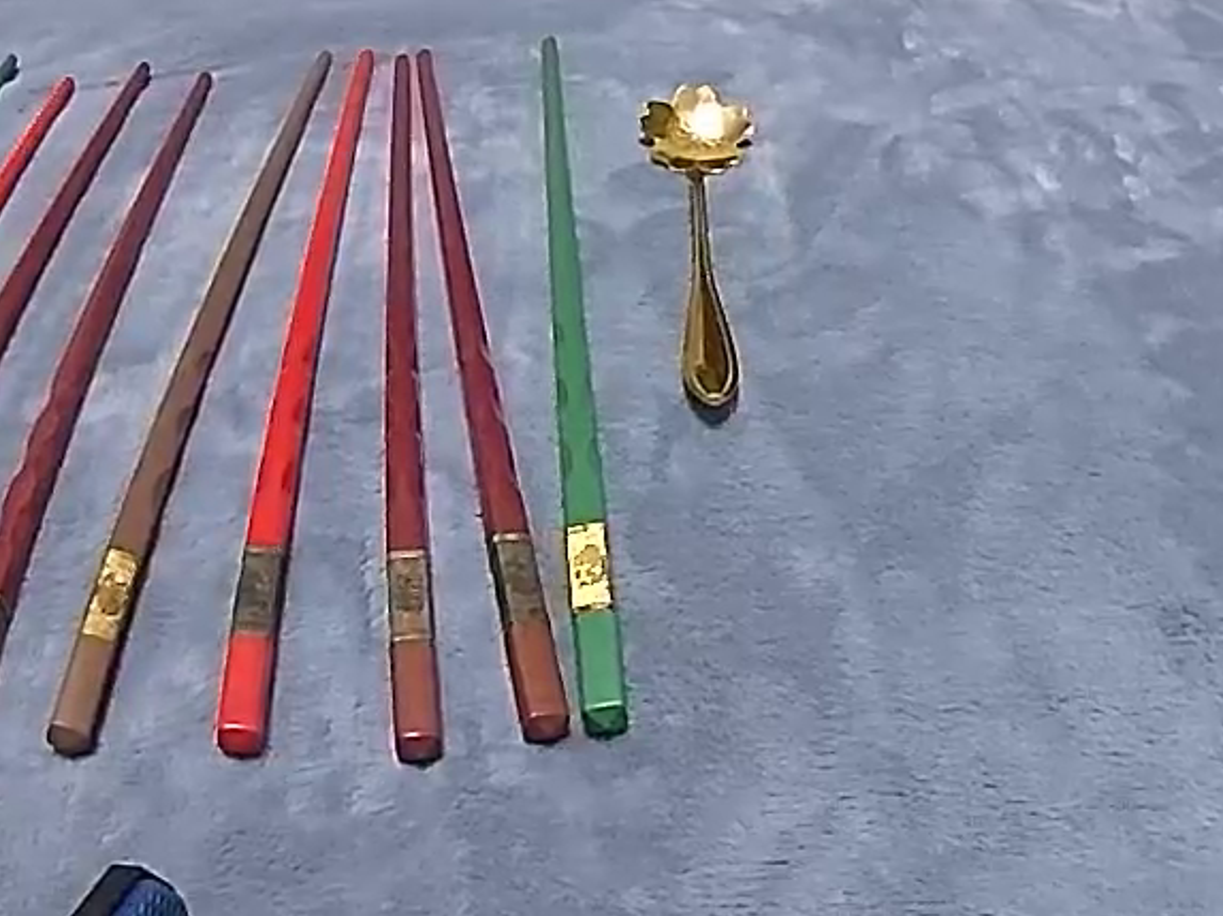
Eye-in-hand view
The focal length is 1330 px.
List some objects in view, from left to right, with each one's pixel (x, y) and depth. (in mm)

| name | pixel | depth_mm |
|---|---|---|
| brown chopstick | [84, 690] | 197 |
| red chopstick | [250, 652] | 205 |
| red chopstick | [410, 613] | 215 |
| red chopstick | [528, 633] | 215 |
| green chopstick | [600, 688] | 205 |
| gold spoon | [694, 133] | 320 |

